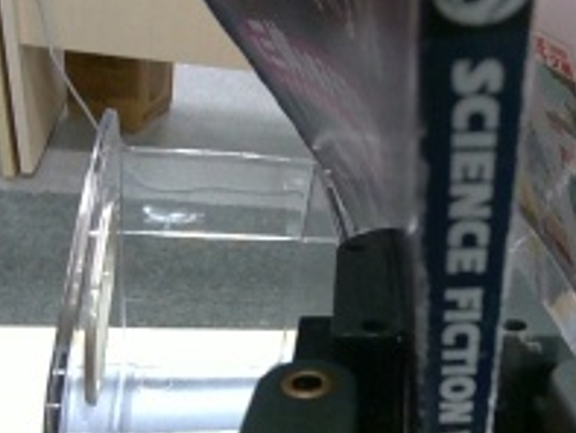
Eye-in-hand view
I'd like to know which is nearer the camera: pixel [457, 413] or pixel [165, 285].
A. pixel [457, 413]
B. pixel [165, 285]
A
Which of pixel [33, 264] and pixel [19, 381] is at the greater distance from the camera?
A. pixel [19, 381]
B. pixel [33, 264]
B
Roughly how far is pixel [138, 68] from pixel [19, 381] in the actual scene?
A. 465 cm
B. 267 cm
C. 154 cm
C
